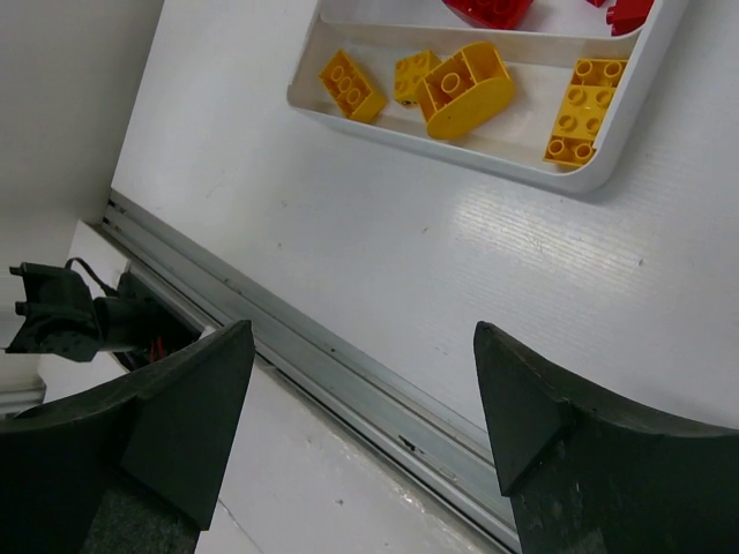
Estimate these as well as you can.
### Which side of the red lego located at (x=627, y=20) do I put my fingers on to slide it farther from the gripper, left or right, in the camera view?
left

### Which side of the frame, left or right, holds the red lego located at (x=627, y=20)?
right

